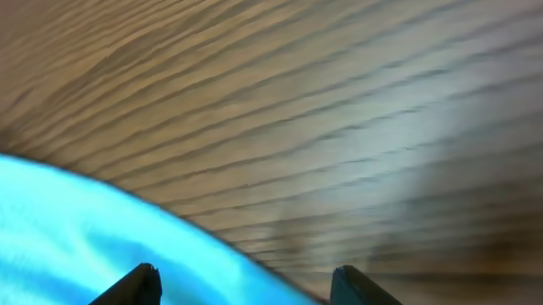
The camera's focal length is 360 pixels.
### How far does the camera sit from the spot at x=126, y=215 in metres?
The camera depth at the spot at x=126, y=215 is 0.178 meters.

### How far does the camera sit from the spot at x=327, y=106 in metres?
The camera depth at the spot at x=327, y=106 is 0.140 meters.

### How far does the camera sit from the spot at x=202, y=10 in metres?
The camera depth at the spot at x=202, y=10 is 0.165 meters.

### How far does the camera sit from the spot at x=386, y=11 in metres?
The camera depth at the spot at x=386, y=11 is 0.132 meters.

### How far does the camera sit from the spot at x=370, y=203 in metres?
The camera depth at the spot at x=370, y=203 is 0.132 meters.

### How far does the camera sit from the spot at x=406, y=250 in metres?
The camera depth at the spot at x=406, y=250 is 0.126 meters.

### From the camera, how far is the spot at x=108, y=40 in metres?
Along the camera's viewing axis, the spot at x=108, y=40 is 0.188 meters out.

